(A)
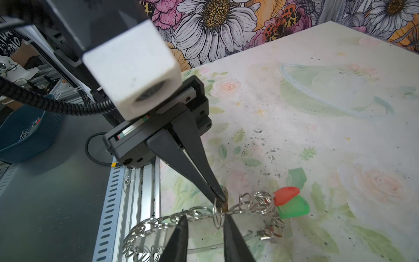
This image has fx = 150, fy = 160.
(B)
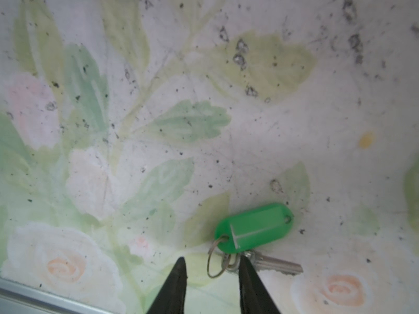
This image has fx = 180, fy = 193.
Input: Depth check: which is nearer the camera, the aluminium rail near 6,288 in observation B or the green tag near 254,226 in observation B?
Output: The green tag.
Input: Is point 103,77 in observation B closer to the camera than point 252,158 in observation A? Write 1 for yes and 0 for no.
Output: 1
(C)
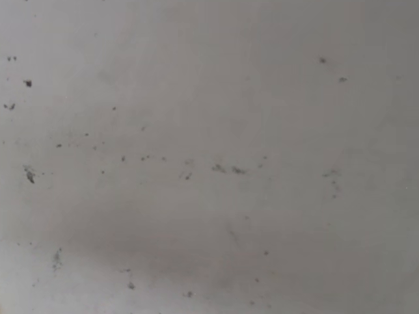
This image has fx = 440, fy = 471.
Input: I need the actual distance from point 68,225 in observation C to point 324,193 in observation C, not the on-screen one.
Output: 8.2 cm.
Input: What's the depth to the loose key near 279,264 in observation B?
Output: 11.2 cm.
